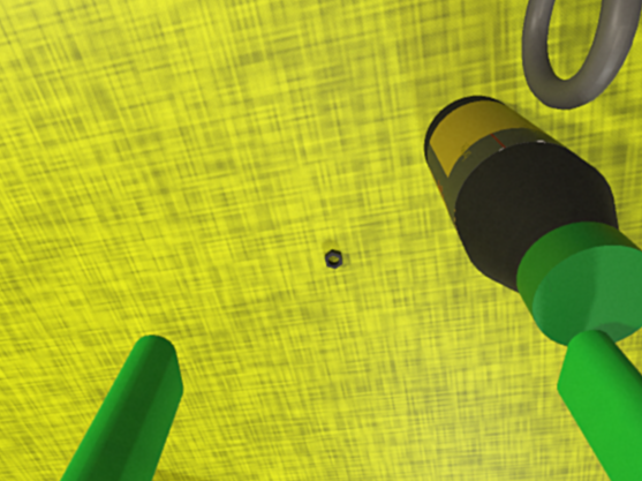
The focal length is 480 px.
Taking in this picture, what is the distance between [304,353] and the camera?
0.308 meters

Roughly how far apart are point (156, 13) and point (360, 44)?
0.096 metres

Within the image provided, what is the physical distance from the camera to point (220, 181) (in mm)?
258

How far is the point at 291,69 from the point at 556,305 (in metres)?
0.166

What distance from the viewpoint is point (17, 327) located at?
0.313m

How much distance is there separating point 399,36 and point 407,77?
0.019m

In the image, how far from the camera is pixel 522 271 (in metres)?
0.124

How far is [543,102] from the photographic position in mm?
171

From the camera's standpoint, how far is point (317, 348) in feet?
1.004

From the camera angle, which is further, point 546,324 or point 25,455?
point 25,455

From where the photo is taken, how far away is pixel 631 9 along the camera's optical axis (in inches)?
5.04

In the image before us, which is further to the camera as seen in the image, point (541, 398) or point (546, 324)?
point (541, 398)

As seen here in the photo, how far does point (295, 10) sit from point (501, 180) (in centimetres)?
13.2

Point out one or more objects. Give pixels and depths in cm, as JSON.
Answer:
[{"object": "nut", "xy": [331, 263], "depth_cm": 27.3}, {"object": "bottle", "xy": [539, 222], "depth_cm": 12.8}]

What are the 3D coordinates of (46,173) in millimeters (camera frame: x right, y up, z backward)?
(-151, 37, -262)

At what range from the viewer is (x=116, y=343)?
1.030 ft

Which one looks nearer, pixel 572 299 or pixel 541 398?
pixel 572 299

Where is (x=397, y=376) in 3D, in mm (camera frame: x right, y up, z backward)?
(50, -90, -312)
